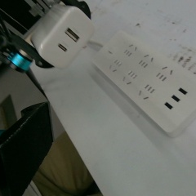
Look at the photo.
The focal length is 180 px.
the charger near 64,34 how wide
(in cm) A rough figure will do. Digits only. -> 5
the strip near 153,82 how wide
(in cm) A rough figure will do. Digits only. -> 8
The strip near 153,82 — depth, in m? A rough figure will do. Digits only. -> 0.27
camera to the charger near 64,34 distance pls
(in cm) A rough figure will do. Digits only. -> 14
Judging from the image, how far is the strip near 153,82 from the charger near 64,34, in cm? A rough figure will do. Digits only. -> 17
